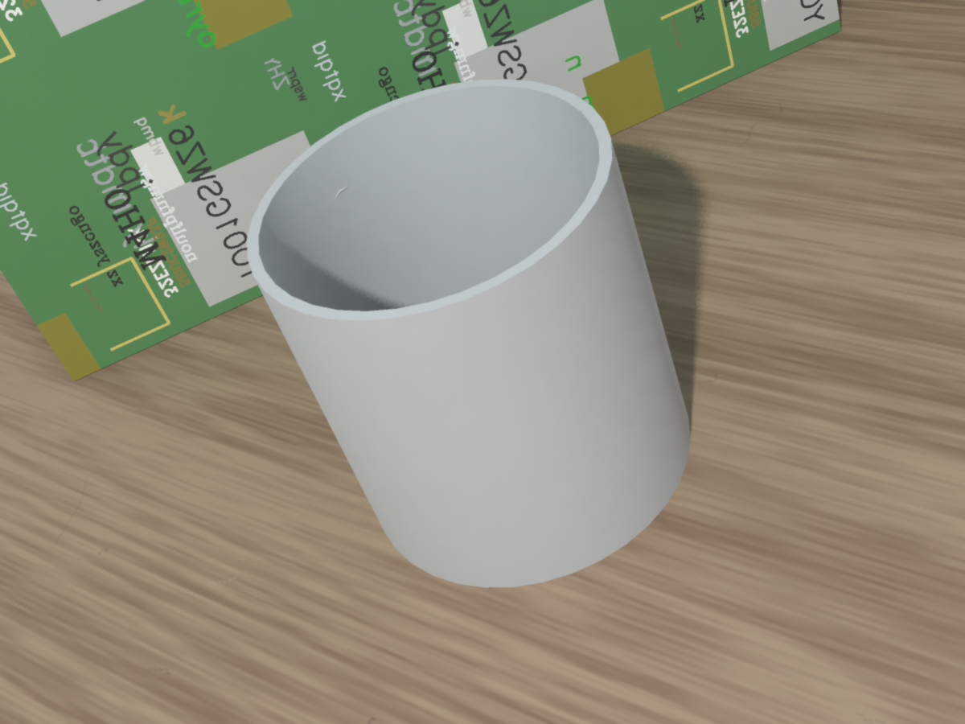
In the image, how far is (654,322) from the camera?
1.183ft

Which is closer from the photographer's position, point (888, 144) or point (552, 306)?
point (552, 306)

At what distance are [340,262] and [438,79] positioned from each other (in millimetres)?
109

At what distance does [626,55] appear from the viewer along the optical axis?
49.1cm

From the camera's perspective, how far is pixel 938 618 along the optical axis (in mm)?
330

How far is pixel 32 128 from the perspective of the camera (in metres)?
0.44

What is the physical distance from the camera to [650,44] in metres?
0.49

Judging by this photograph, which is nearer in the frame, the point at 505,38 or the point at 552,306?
the point at 552,306

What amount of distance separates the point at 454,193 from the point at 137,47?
4.48 inches

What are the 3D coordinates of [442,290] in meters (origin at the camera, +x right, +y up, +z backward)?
(-0.011, 0.021, -0.416)

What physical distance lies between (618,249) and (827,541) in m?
0.09

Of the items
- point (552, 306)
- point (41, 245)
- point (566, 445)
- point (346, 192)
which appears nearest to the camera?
point (552, 306)

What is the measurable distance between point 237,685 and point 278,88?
0.19 metres

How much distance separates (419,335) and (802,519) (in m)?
0.12

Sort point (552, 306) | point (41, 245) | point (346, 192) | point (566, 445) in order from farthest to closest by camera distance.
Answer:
point (41, 245), point (346, 192), point (566, 445), point (552, 306)

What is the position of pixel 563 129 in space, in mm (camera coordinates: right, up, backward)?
(20, 59, -365)

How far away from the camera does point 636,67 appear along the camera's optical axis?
495mm

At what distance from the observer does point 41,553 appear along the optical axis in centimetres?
43.5

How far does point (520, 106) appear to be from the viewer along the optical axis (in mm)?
370

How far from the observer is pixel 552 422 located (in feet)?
1.11

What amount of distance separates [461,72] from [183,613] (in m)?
0.20

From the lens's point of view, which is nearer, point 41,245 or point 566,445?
point 566,445

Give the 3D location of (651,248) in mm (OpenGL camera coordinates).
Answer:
(54, 36, -457)
